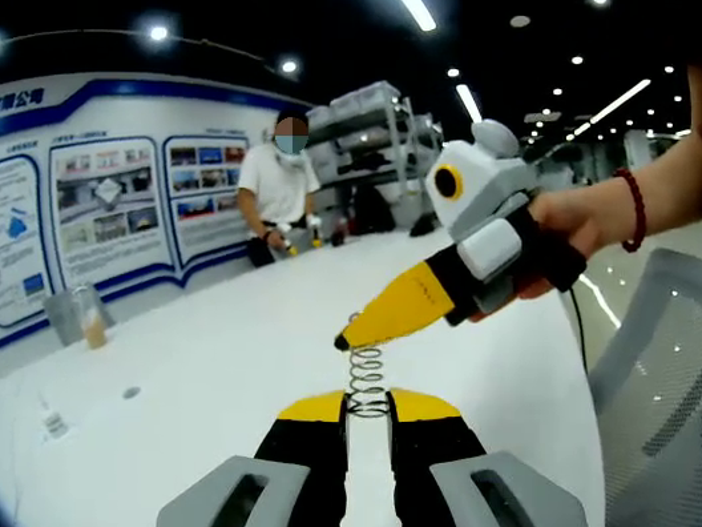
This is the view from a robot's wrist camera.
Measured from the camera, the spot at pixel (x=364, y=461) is 20.7 cm away.
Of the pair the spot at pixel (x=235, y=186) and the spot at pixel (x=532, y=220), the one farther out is the spot at pixel (x=235, y=186).
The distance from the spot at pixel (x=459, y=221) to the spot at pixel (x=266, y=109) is 324.2 cm.
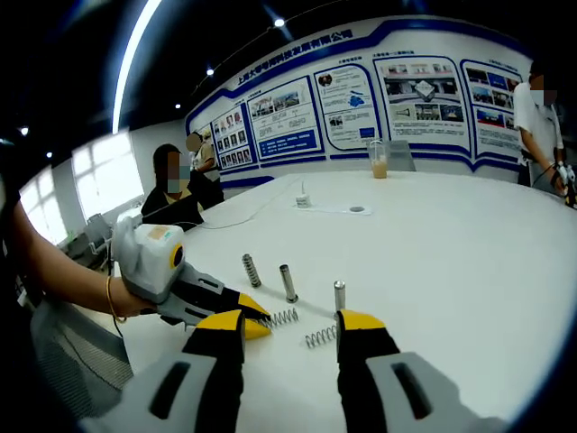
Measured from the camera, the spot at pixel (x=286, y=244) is 40.5 cm away.
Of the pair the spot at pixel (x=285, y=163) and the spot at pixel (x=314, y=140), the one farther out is the spot at pixel (x=285, y=163).
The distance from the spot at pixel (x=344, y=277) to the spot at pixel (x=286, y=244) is 16.6 cm.
